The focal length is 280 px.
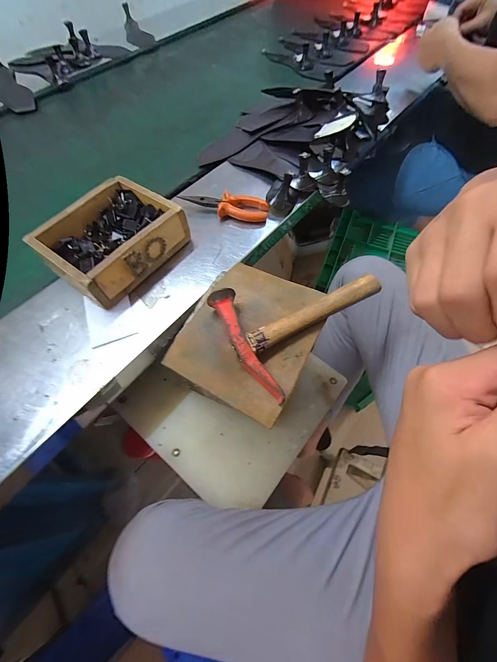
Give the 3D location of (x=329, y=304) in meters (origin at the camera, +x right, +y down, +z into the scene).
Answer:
(0.099, -0.033, 0.348)

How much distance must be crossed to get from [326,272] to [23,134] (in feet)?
2.577

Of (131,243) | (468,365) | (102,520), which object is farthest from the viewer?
(102,520)

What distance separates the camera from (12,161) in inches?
24.26

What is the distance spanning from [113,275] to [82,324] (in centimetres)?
8.5

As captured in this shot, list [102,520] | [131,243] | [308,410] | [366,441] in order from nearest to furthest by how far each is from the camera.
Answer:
[131,243]
[308,410]
[102,520]
[366,441]

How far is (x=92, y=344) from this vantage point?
38.8 centimetres

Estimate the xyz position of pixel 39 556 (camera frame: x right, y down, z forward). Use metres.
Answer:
(-0.619, 0.668, 0.840)

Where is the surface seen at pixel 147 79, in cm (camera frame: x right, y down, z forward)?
(-28.4, -70.6, 79.6)

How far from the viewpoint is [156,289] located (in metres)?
0.426

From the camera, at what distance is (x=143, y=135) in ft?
2.103

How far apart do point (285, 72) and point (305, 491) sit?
1.084m

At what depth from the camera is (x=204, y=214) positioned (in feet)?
1.649

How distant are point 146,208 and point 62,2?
170.0 cm

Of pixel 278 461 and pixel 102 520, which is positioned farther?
pixel 102 520

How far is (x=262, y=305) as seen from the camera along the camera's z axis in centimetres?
36.7

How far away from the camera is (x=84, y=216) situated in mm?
457

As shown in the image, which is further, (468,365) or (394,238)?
(394,238)

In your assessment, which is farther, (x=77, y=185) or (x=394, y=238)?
(x=394, y=238)

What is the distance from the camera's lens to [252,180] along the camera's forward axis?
21.66 inches

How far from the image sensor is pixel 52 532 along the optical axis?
0.830 metres

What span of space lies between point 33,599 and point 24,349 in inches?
36.00

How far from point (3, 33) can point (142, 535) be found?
226.2cm
